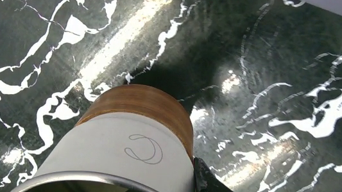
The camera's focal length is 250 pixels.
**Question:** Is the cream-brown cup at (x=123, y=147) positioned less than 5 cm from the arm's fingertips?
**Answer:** no

